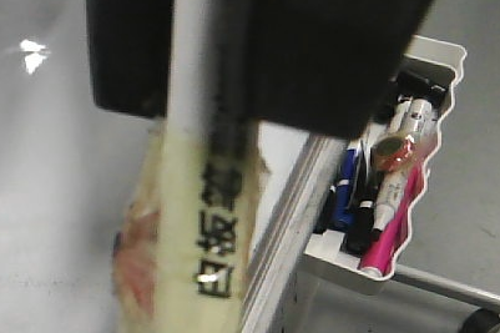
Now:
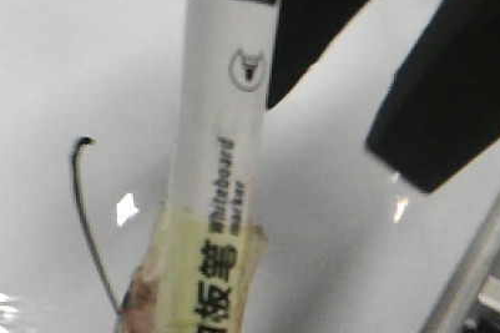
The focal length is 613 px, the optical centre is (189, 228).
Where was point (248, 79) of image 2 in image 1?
moved
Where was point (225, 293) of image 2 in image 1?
moved
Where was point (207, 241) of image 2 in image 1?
moved
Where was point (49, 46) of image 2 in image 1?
out of view
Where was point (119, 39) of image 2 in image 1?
out of view
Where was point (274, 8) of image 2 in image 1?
moved
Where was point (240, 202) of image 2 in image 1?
moved
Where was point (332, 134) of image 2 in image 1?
out of view
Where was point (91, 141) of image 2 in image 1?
out of view
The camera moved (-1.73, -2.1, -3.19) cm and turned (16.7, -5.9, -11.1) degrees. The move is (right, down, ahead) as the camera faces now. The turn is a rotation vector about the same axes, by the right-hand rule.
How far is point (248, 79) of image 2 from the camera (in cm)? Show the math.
Match in image 1: it moved, so can't triangulate
Estimated depth: about 8.8 cm
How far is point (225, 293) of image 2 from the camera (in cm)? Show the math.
Match in image 1: it moved, so can't triangulate
Estimated depth: about 9.3 cm
